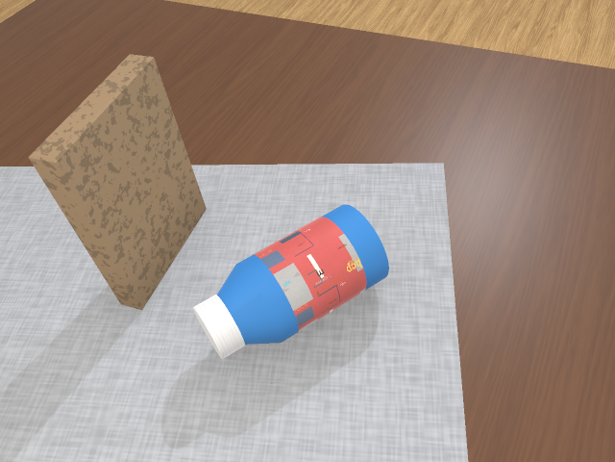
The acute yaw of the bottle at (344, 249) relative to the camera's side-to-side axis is 33 degrees.
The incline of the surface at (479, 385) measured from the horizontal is 0 degrees.
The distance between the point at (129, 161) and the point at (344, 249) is 119 millimetres.
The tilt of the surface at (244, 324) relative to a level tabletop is 60 degrees.
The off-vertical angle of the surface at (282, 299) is 44 degrees.
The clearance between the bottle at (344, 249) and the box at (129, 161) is 44 millimetres.
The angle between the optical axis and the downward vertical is 42 degrees.
